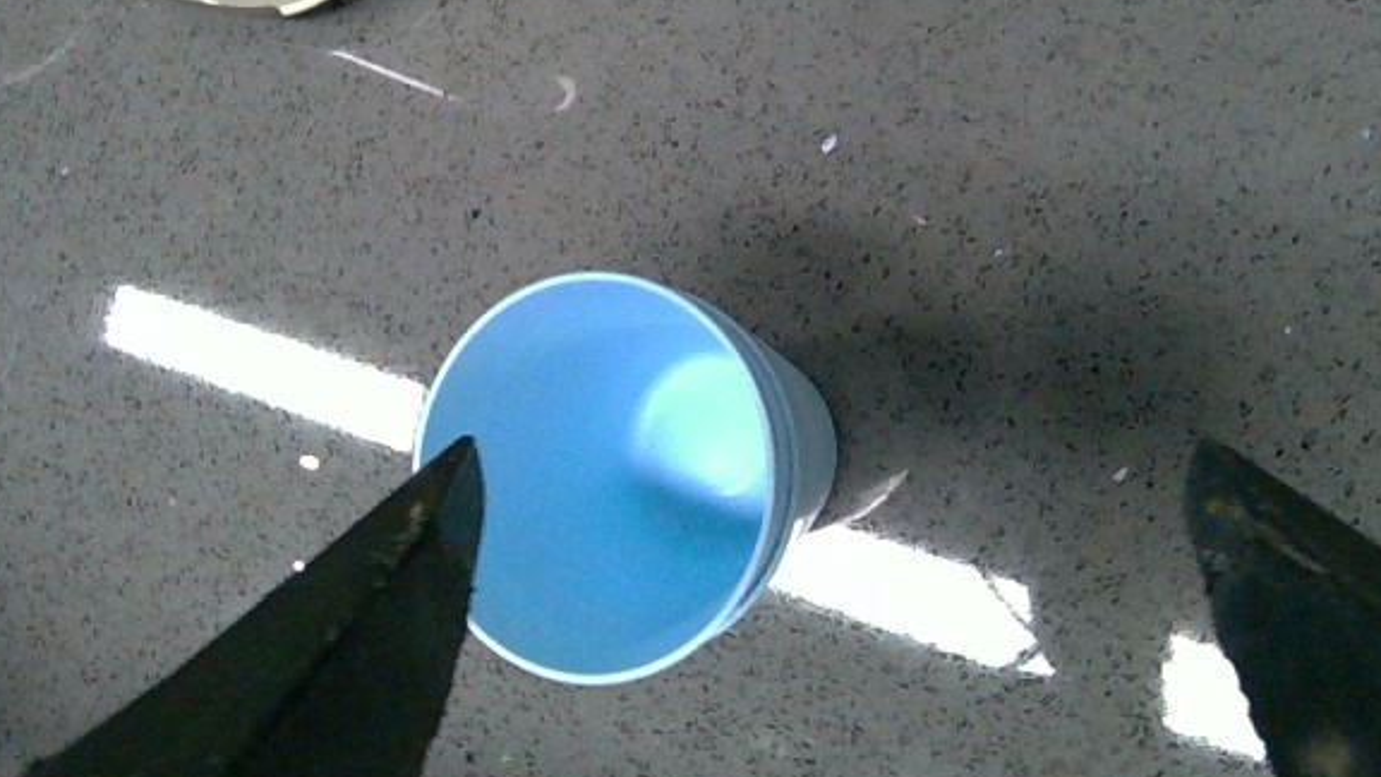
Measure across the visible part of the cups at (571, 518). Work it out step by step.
Physical size ≈ 7.8 cm
Edge pixels: (482, 639), (723, 314)
Apparent size = √((723 - 482)² + (639 - 314)²) = 405 px
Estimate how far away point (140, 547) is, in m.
0.329
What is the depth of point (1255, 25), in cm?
24.4
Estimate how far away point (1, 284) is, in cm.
36.6
